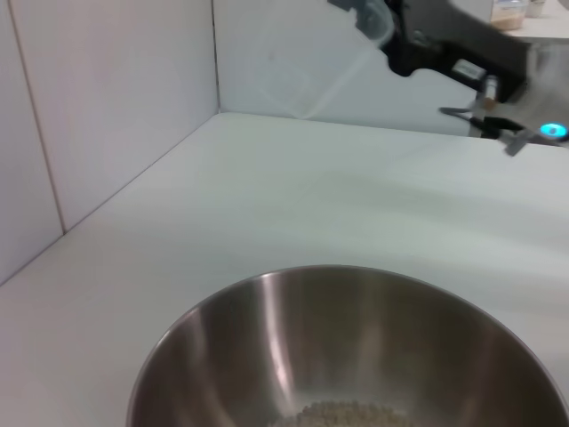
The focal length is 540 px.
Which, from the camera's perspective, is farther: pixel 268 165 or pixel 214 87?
pixel 214 87

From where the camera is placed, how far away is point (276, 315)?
0.379m

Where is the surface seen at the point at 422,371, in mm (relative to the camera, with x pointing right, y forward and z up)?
(97, 367, -105)

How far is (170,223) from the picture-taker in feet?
1.958

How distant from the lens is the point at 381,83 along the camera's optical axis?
0.806 metres

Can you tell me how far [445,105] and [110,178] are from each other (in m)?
0.482

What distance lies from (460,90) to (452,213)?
25.6cm

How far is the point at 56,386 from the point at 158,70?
434 mm

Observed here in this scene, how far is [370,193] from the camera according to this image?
0.651 m

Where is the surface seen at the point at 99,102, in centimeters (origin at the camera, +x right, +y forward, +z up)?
(-19.6, 59.6, 12.4)

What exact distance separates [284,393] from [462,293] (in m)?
0.200

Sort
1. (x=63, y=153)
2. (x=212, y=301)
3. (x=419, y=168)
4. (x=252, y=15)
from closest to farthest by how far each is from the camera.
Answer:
(x=212, y=301) < (x=63, y=153) < (x=419, y=168) < (x=252, y=15)

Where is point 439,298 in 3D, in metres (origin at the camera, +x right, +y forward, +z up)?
(0.107, 0.361, -0.055)

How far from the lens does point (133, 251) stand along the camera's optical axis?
1.808 feet

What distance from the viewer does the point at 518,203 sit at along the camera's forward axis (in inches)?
24.69

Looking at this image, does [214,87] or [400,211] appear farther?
[214,87]

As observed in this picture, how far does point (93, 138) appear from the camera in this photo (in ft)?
1.952

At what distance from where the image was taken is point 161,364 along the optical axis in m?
0.314

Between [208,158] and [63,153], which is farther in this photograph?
[208,158]

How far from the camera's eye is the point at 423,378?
1.202ft

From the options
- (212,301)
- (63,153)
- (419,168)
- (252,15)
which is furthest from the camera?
(252,15)

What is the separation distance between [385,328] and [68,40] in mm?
407

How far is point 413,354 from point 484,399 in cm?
5.3
